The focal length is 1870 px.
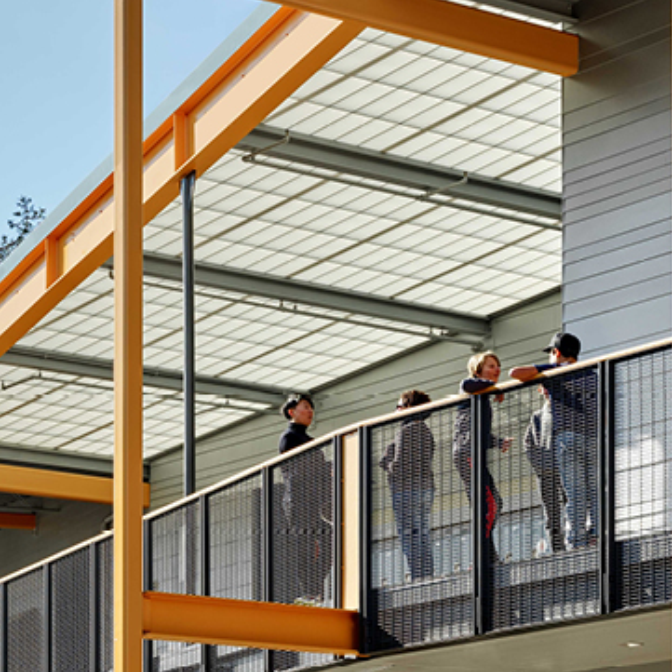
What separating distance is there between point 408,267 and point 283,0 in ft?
28.7

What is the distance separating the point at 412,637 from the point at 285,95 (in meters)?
4.98

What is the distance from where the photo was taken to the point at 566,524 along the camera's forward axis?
457 inches

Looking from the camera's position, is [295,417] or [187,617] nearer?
[187,617]

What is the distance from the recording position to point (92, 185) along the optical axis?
1843 cm

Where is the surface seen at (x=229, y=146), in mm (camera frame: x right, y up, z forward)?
(-921, 1649, 16206)

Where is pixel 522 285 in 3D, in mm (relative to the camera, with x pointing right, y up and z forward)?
(2262, 612, 22793)

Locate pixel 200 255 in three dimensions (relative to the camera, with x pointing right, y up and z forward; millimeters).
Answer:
(-1531, 902, 21049)

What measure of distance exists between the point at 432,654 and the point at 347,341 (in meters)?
11.6

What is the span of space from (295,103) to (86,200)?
281cm

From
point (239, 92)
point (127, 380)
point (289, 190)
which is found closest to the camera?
point (127, 380)

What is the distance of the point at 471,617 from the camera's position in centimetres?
1231

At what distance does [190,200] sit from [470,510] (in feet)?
14.8

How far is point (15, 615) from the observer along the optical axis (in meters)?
18.3

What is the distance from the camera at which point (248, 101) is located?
15754mm

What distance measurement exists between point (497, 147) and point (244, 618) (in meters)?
7.35

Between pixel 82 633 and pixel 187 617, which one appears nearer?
pixel 187 617

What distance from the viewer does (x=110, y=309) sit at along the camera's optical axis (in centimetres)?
2159

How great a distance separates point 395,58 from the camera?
16.3 m

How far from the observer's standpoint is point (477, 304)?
23.6 metres

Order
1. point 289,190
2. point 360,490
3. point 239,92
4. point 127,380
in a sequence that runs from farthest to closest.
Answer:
1. point 289,190
2. point 239,92
3. point 360,490
4. point 127,380

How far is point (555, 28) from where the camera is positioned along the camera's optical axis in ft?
52.2

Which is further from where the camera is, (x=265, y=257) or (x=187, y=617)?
(x=265, y=257)
